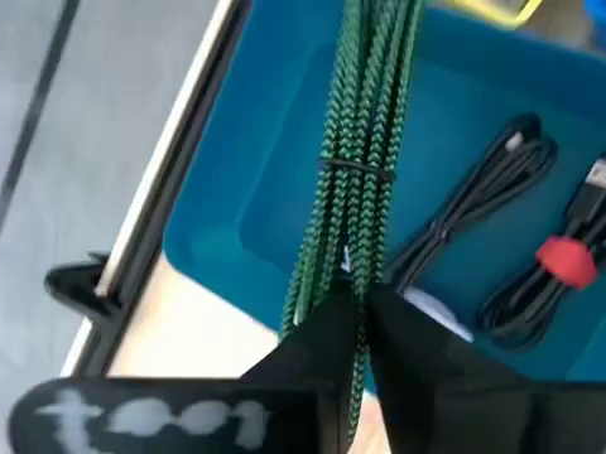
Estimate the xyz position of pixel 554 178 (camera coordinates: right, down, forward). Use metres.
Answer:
(0.142, -0.027, 0.222)

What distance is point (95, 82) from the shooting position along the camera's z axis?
1479 mm

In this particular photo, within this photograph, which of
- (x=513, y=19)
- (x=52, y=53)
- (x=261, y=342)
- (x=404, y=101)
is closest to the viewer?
(x=404, y=101)

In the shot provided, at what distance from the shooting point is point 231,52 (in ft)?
0.95

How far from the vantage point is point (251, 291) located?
247mm

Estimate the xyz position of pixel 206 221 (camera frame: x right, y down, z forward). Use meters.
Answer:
(-0.063, -0.004, 0.275)

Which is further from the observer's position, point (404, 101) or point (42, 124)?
point (42, 124)

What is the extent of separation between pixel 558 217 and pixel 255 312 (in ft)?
0.59

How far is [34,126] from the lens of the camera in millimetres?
1608

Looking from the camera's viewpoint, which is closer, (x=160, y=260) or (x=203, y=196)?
(x=203, y=196)

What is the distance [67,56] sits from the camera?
152.5 cm

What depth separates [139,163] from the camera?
4.647 ft

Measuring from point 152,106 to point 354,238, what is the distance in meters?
1.44

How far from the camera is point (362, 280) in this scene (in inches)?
3.89

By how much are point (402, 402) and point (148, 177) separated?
28.7 centimetres

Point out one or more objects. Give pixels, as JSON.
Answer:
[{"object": "red tie", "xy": [570, 256]}]

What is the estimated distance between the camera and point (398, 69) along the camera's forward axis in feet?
0.32

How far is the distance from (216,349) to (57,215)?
1.53 metres
